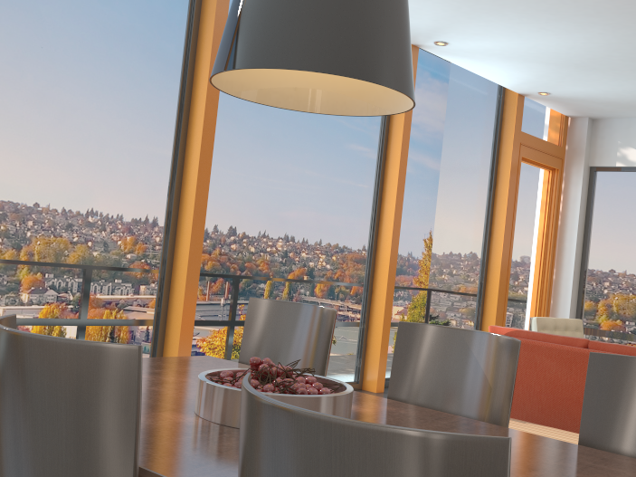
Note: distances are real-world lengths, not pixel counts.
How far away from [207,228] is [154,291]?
0.62 m

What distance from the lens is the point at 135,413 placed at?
4.89ft

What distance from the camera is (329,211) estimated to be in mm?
6831

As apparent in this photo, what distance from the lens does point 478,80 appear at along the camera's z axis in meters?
8.38

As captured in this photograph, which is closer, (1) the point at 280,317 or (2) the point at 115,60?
(1) the point at 280,317

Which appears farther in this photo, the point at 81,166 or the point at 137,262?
the point at 137,262

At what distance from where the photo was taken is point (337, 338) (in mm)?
7006

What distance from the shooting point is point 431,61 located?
7.76 meters

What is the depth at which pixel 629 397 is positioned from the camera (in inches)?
88.7

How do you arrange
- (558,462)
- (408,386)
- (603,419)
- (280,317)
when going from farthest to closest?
(280,317), (408,386), (603,419), (558,462)

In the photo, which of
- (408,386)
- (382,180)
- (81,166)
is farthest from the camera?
(382,180)

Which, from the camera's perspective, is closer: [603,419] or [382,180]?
[603,419]

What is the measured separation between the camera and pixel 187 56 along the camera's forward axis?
566cm

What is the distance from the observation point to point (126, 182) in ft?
17.7

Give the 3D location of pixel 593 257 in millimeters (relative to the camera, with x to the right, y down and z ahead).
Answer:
(3310, 228, 9433)

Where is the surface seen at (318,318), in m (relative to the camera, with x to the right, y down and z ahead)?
(0.00, 0.31, 3.16)

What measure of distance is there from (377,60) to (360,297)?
5293 millimetres

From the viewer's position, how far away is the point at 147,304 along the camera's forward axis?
5557 mm

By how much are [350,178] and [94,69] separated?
2.55m

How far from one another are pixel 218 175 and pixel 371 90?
3616mm

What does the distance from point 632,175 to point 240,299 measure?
538cm

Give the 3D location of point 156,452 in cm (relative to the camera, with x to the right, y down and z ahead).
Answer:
(-34, 45, 173)

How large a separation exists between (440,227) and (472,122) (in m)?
1.22
